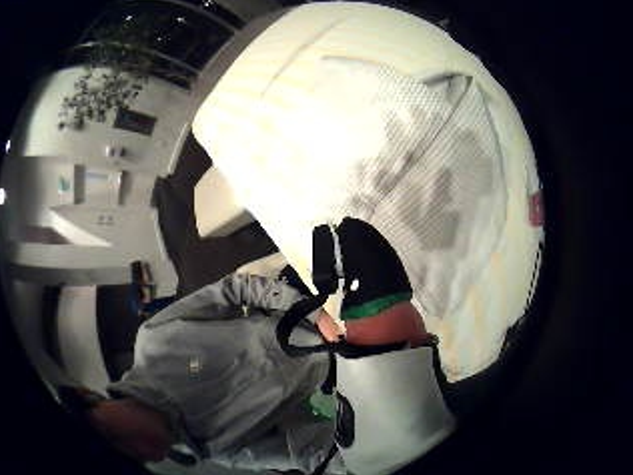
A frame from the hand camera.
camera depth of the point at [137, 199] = 168.3 cm
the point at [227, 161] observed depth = 32.0 cm
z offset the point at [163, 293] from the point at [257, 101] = 129.5 cm
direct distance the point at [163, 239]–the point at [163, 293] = 105.6 cm
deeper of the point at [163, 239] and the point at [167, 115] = The point at [163, 239]
